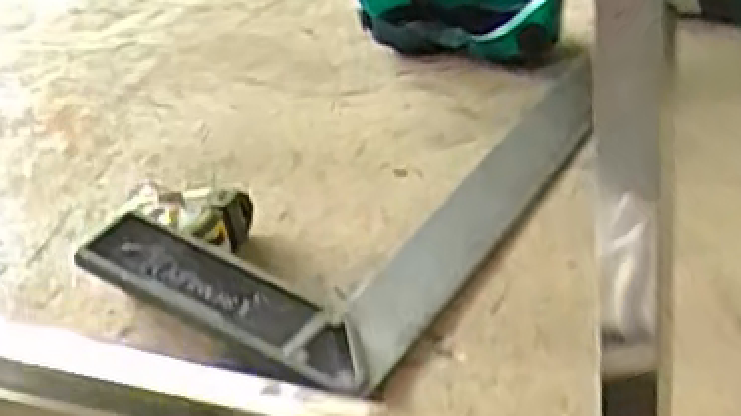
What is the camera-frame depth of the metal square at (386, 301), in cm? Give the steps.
Edges: (75, 263), (590, 82)
Physical span across the view ≈ 33.8 cm
Span in the image = √((590 - 75)² + (263 - 82)²) = 546 px
Focal length ≈ 1130 px
Depth = focal length · physical span / span in the image = 1130 · 33.8 / 546 = 70.0 cm
